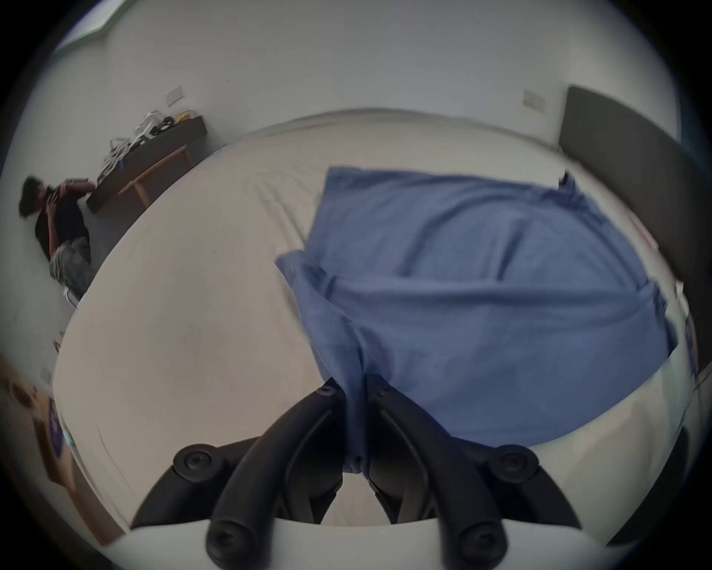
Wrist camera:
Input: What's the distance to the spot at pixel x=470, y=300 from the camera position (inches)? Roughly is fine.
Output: 6 inches
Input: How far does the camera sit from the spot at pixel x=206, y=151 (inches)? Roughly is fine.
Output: 40 inches
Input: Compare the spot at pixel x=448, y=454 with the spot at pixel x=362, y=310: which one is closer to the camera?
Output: the spot at pixel x=448, y=454
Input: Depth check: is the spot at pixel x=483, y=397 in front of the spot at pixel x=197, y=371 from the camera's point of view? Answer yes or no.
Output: yes
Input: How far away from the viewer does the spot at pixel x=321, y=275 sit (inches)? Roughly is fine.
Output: 7 inches
